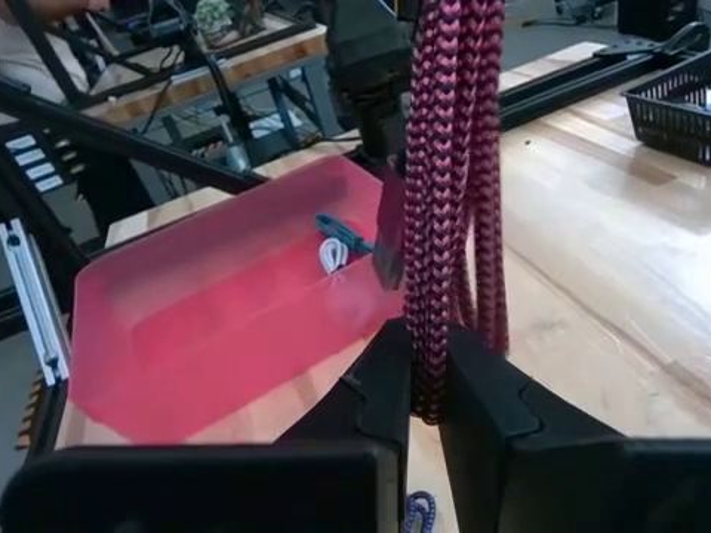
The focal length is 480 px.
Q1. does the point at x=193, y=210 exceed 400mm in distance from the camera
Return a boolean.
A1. True

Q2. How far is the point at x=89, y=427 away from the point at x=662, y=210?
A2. 46.9cm.

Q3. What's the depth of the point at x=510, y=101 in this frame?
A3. 58.9cm.

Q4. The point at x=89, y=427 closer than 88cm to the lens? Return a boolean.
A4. True

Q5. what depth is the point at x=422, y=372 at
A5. 9.0cm.

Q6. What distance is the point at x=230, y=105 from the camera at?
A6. 141.3cm.

